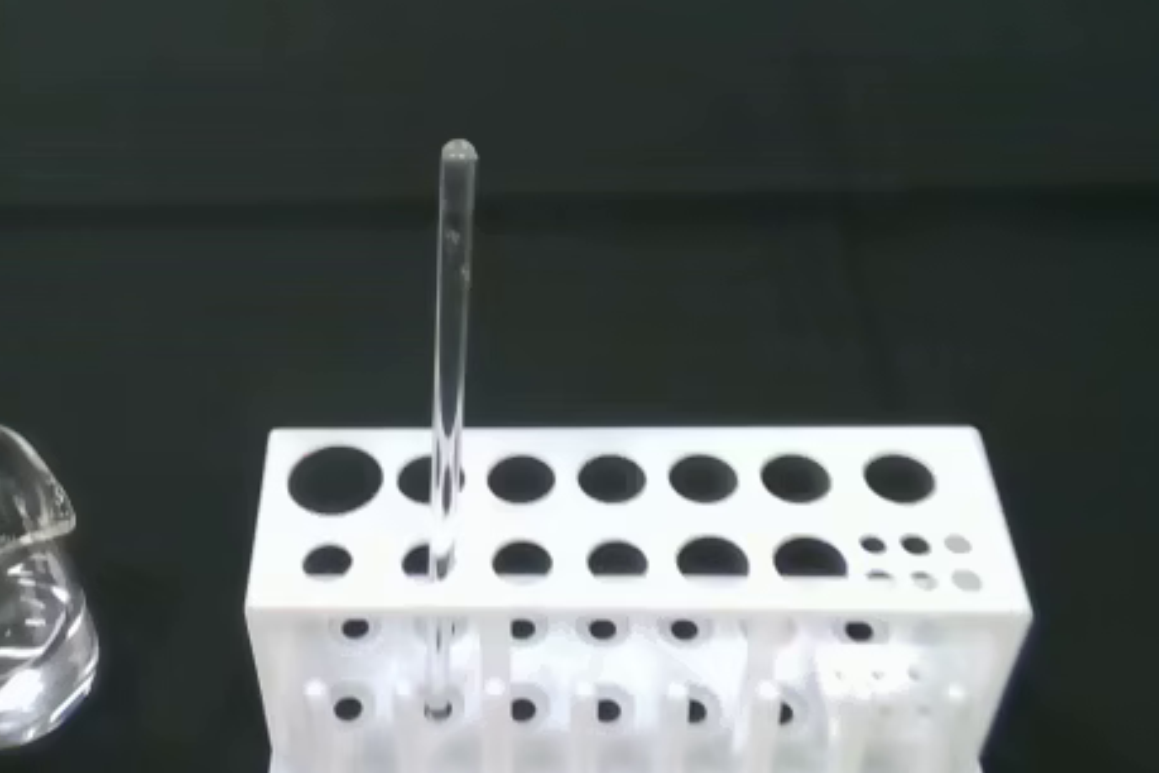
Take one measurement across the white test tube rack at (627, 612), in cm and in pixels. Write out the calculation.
Actual size ≈ 22.7 cm
Opposite edges: (251, 644), (1021, 644)
Size in the image = 1021 - 251 = 770 px
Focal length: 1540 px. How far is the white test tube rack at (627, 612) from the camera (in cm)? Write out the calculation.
Depth = focal length · actual size / size in the image = 1540 · 22.7 / 770 = 45.4 cm
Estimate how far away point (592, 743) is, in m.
0.475
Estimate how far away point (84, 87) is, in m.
0.794
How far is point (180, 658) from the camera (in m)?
0.547
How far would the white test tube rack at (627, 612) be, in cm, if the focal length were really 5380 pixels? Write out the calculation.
Depth = focal length · actual size / size in the image = 5380 · 22.7 / 770 = 158.6 cm
